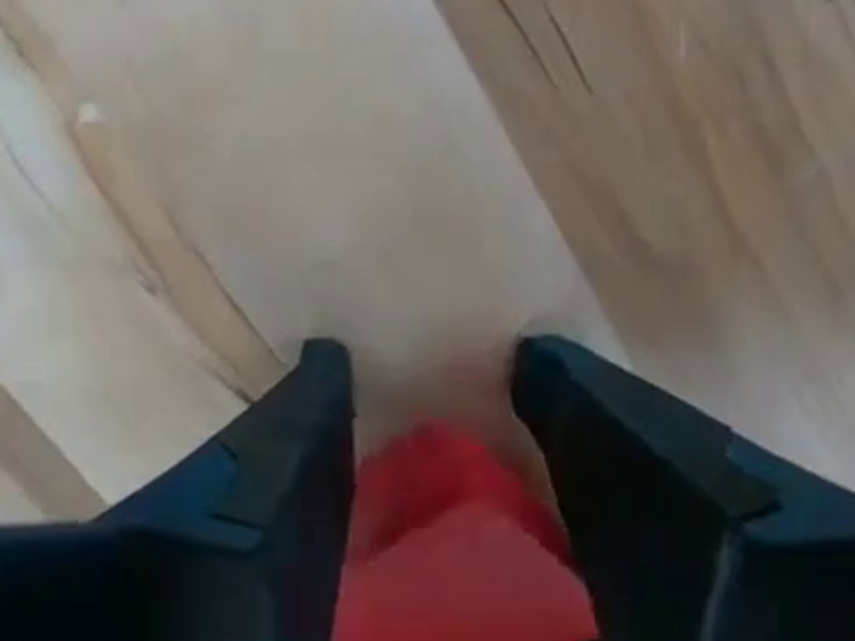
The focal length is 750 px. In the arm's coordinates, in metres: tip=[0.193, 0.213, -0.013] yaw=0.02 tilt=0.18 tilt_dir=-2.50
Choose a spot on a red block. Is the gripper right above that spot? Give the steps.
Red block: at (443, 519)
Spot straight below the gripper: (461, 371)
Error right in the image ≈ -0.001 m
Error up in the image ≈ -0.005 m
Image right, in the arm's axes = (cos(yaw), sin(yaw)) = (cos(0.02), sin(0.02)) = (1.000, 0.020)
Image up, in the arm's axes = (-sin(yaw), cos(yaw)) = (-0.020, 1.000)
Move = error right * image right + error up * image up = -0.001 * (1.000, 0.020) + (-0.005) * (-0.020, 1.000) = (-0.001, -0.005) m
Goal = tip + move = (0.193, 0.213) + (-0.001, -0.005) = (0.192, 0.208) m
Length of the move = sqrt((-0.001)^2 + (-0.005)^2) = 0.005 m
Lined up (within 0.02 m)? 0.005 < 0.02, so yes
